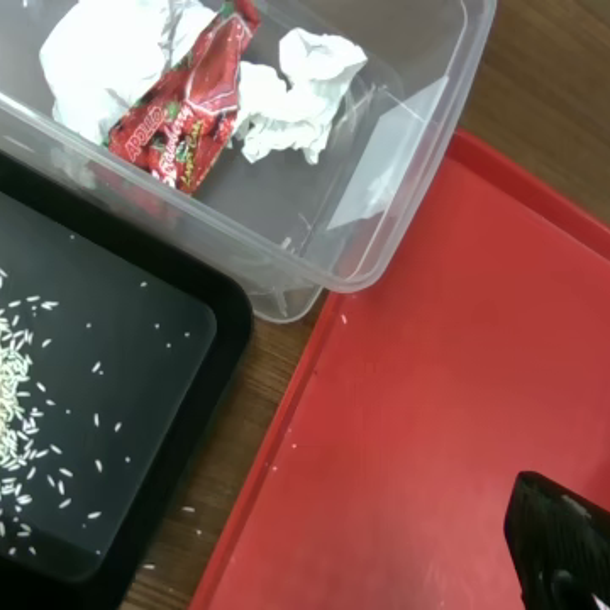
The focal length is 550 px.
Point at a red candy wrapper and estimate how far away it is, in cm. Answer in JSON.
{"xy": [170, 136], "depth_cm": 29.8}
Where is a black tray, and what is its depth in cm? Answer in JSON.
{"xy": [151, 316], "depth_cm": 30.9}
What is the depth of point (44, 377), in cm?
29.0
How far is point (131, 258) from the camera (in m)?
0.305
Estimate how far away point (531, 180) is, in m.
0.374
